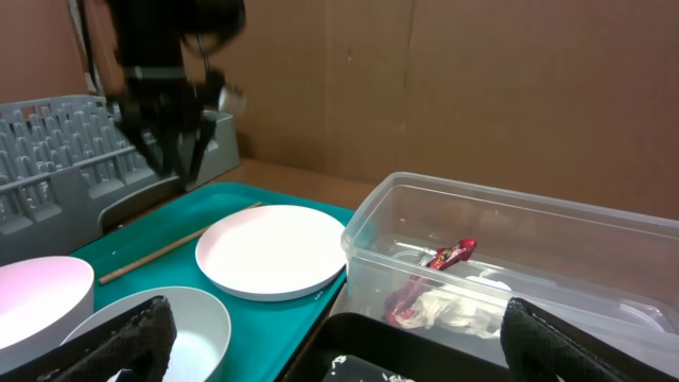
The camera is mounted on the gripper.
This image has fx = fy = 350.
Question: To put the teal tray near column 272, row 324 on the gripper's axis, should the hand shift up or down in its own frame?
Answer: Go down.

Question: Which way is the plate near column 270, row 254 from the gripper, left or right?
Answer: Left, no doubt.

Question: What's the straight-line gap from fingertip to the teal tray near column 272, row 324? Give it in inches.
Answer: I estimate 10.2 in.

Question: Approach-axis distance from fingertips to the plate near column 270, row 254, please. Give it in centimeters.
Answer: That'd be 27.8 cm.

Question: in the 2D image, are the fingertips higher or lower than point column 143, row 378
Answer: In the 2D image, the fingertips appear higher than point column 143, row 378.

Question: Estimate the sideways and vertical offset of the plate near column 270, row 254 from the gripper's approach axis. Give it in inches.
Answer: The gripper should go 3.3 in to the left and 6.9 in down.

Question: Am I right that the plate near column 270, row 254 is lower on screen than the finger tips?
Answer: No.

